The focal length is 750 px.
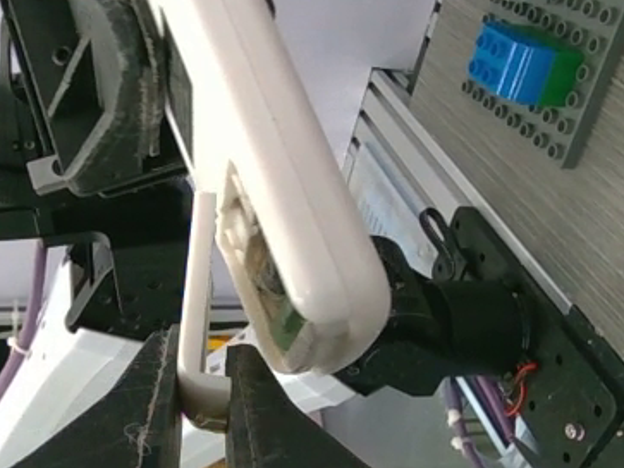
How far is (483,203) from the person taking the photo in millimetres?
554

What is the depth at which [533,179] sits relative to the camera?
0.504m

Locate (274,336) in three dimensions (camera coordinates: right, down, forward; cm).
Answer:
(-0.7, 1.8, 13.2)

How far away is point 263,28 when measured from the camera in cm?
12.6

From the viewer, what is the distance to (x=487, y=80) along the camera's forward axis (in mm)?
464

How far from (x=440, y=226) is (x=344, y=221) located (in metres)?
0.465

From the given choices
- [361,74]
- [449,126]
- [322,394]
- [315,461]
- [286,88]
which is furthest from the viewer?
[361,74]

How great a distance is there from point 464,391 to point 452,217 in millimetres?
131

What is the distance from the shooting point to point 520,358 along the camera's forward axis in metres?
0.479

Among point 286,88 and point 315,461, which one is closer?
point 315,461

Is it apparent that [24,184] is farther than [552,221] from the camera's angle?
No

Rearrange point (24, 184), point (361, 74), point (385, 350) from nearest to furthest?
point (24, 184)
point (385, 350)
point (361, 74)

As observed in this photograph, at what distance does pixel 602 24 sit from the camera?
0.435 metres

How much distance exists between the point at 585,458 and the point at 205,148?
14.61 inches

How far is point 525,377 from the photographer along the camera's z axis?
483 millimetres

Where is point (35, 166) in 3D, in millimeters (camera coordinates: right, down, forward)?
(-87, -21, 226)

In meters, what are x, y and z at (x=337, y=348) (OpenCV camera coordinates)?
(0.004, 0.018, 0.120)

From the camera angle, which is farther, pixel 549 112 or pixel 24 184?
pixel 549 112

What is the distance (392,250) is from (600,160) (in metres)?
0.127

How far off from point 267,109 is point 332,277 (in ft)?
0.097

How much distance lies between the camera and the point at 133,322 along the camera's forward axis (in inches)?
13.84

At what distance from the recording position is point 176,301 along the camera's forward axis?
351 mm

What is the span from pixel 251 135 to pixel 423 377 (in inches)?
14.01
